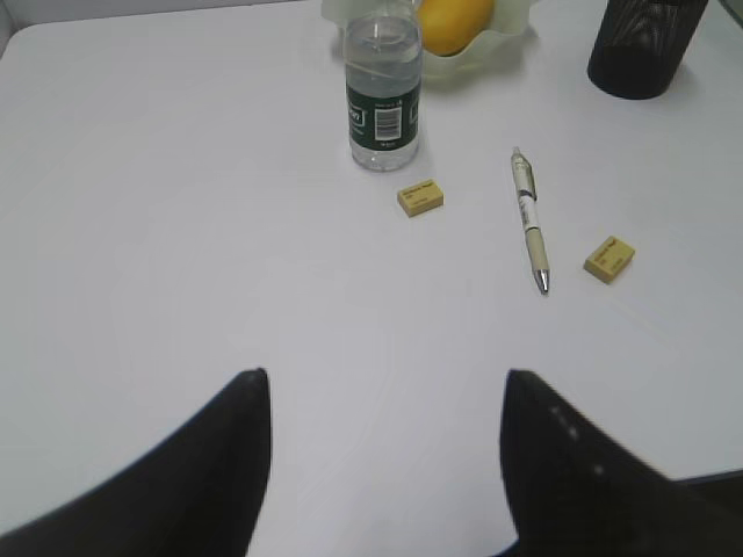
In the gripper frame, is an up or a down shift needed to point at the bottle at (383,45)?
up

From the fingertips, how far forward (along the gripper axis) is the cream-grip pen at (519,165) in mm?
approx. 370 mm

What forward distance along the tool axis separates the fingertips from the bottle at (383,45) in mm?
approx. 325 mm

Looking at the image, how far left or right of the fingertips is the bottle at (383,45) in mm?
4 mm to the right

